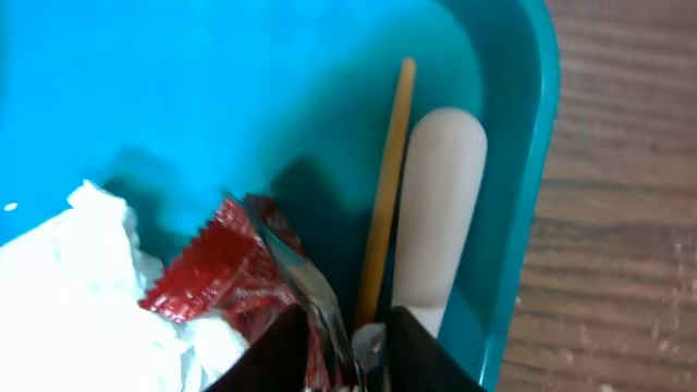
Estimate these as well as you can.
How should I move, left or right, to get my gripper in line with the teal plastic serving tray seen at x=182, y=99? That's left.
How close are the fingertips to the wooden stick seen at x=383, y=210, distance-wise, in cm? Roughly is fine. About 4 cm.
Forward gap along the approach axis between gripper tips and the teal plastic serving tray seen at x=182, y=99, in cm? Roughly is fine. Approx. 5 cm.
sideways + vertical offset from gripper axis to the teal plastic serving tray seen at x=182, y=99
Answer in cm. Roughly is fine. The gripper should go 6 cm to the left and 5 cm up.
